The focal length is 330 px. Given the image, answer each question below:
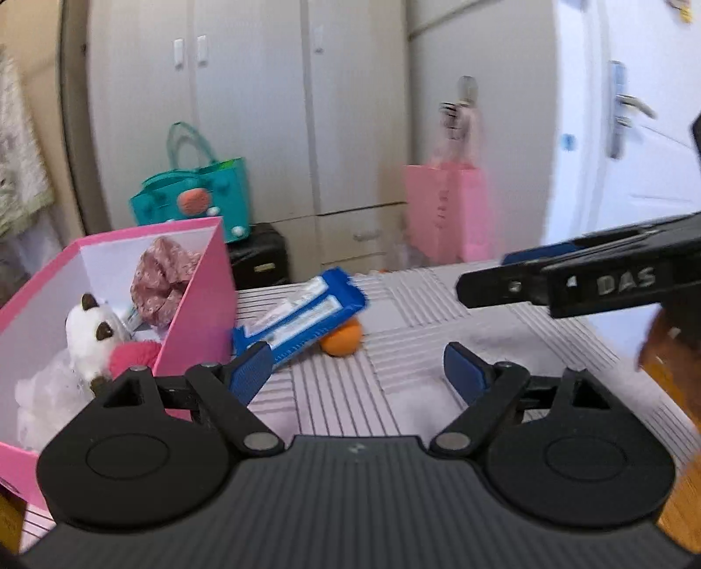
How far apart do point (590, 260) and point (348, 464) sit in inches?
3.84

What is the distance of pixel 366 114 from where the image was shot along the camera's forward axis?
1003 mm

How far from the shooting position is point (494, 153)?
69.4cm

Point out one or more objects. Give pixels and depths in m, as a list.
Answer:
- pink box (200, 307): 0.221 m

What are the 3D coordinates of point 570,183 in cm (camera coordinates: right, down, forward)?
(43.4, -17.5, 53.8)

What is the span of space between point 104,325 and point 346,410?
0.229m

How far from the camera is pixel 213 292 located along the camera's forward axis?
265 mm

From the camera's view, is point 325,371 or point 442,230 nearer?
point 325,371

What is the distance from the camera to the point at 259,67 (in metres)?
0.820

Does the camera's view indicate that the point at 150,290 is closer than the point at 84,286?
Yes

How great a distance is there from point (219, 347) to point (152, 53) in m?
0.959

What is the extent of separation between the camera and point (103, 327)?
228 millimetres

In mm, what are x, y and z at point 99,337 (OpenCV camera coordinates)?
(-231, 61, 225)

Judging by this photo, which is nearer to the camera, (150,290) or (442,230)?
(150,290)

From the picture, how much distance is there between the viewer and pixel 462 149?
2.581 feet

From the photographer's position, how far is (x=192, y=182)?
28.77 inches

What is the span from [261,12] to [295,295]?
935 mm

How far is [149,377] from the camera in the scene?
80 mm
